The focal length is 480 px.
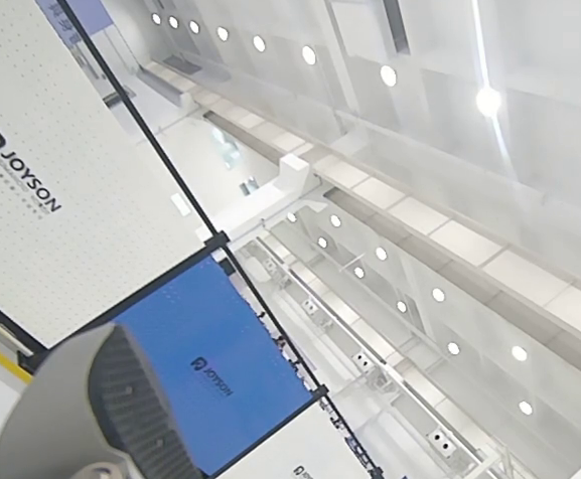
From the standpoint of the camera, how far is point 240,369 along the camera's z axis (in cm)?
311.0

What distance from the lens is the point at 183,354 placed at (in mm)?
2901

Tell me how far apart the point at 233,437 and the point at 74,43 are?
2.411 m

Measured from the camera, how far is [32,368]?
8.317 ft

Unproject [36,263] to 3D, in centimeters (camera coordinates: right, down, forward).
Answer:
(-114.6, 11.5, 240.9)

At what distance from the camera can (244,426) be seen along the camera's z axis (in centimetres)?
330.0

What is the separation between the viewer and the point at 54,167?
7.586 ft

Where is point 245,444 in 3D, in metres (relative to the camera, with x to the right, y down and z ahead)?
(-0.346, 1.455, 3.362)

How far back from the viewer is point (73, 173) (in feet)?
7.708

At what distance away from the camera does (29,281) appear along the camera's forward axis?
7.937 ft

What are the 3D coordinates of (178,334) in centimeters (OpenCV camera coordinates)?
(-63.6, 53.9, 283.8)

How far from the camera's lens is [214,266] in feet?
9.146

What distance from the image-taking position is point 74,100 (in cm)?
225.9
